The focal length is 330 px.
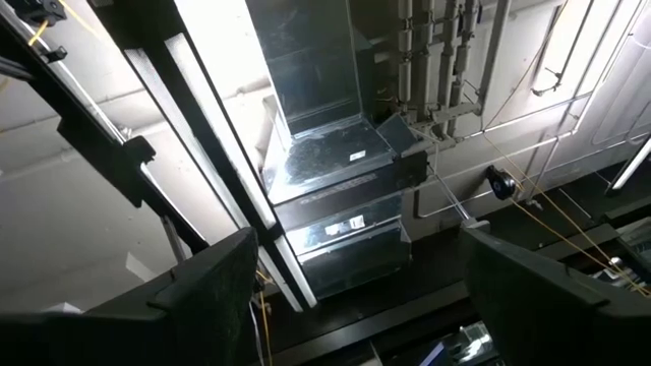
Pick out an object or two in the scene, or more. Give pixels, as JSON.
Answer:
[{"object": "ceiling", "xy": [448, 193]}]

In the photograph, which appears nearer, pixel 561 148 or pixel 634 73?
pixel 634 73

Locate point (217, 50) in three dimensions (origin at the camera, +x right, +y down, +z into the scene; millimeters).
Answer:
(-699, -815, 2006)

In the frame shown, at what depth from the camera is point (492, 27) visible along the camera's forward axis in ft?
7.550

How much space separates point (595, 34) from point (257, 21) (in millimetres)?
2885

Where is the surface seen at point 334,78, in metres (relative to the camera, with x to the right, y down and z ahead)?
(0.012, -0.538, 1.691)

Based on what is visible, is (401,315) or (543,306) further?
(401,315)

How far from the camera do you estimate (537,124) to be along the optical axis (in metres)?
3.328

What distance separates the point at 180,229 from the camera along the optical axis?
96.7 cm

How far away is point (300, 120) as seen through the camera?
1822mm

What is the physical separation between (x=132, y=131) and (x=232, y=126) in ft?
3.977

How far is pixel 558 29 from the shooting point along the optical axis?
2570 millimetres

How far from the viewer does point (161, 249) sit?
10.198 ft

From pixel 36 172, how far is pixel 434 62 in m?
2.780

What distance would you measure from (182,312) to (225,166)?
1.526 m

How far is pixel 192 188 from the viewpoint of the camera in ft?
8.973

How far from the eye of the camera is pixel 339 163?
7.667ft

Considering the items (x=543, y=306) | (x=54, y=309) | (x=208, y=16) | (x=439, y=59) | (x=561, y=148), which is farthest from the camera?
(x=561, y=148)
